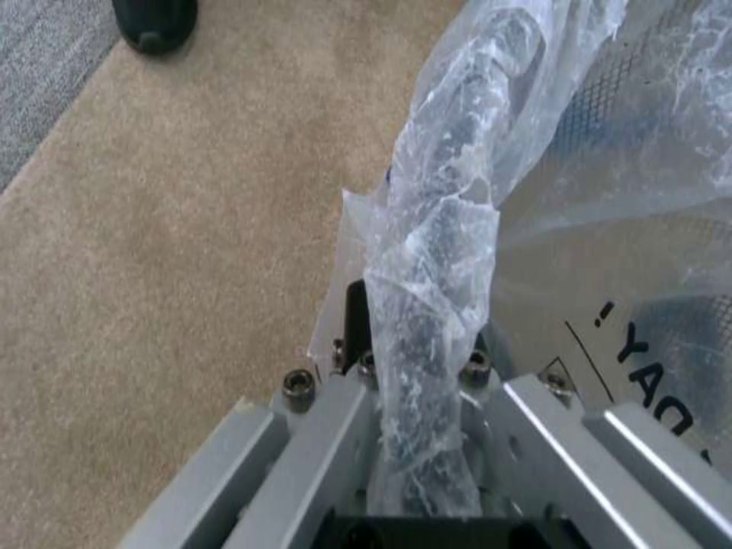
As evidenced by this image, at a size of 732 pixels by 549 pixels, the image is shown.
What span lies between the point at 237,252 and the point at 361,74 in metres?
0.257

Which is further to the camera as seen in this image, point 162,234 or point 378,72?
point 378,72

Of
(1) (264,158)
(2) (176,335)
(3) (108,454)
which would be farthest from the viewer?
(1) (264,158)

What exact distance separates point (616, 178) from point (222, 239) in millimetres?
354

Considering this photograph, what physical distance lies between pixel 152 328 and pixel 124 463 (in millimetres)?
93

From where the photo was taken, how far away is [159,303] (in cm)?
36.9

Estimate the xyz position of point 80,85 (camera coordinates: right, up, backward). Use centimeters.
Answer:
(-34.2, 17.3, -43.9)

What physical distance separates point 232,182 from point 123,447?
22.6 cm

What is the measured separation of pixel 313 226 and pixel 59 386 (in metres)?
0.263

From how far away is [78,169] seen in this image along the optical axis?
40.1 cm

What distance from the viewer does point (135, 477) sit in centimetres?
31.8

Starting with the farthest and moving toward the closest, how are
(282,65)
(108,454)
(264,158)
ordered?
(282,65), (264,158), (108,454)

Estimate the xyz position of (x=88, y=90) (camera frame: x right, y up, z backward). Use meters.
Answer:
(-0.328, 0.167, -0.434)

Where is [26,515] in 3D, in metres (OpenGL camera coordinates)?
(-0.275, -0.143, -0.298)

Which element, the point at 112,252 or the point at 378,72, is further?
the point at 378,72

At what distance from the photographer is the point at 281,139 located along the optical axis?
45.6 centimetres

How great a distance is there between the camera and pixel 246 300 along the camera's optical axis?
0.384 metres

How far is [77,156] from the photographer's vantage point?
405 millimetres

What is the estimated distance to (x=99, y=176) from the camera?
0.402 metres

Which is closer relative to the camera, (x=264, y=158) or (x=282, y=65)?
(x=264, y=158)

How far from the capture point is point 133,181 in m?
0.407

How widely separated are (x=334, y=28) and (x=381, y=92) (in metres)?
0.107

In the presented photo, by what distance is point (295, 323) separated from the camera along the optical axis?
1.262 feet
